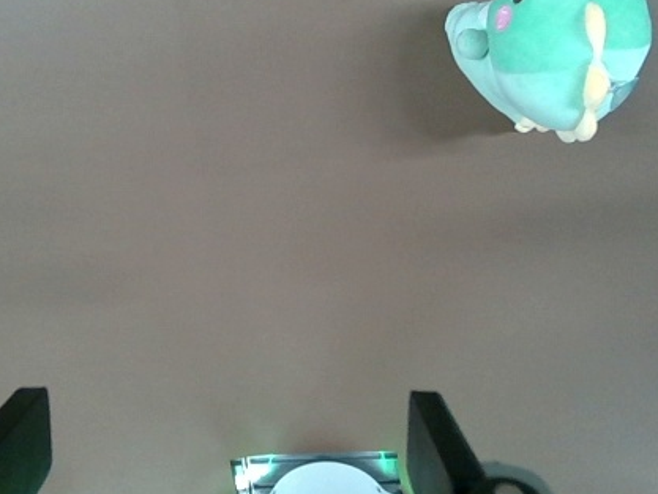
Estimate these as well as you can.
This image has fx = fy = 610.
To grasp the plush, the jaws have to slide right.
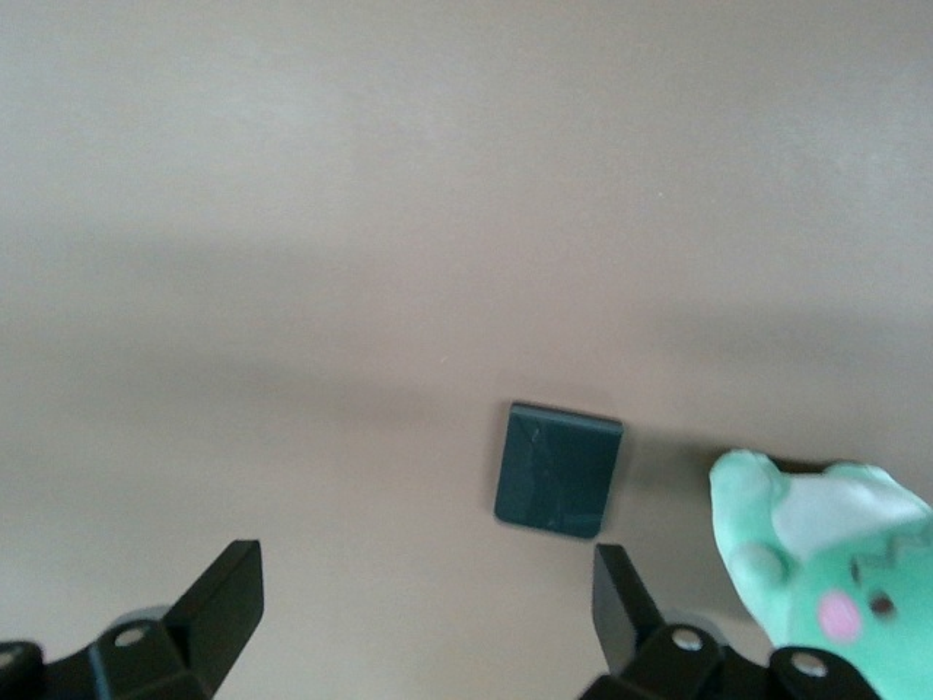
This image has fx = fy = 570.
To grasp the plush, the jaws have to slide right.
